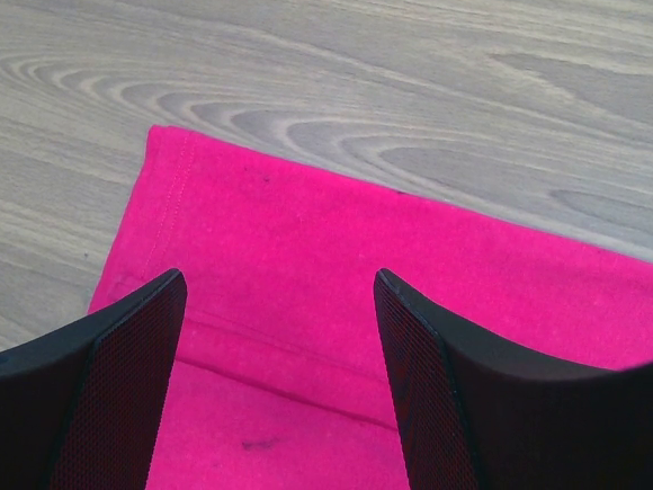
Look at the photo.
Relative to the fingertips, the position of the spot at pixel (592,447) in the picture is lower.
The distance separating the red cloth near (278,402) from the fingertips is 12 centimetres.
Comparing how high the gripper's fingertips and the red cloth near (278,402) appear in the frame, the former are higher.
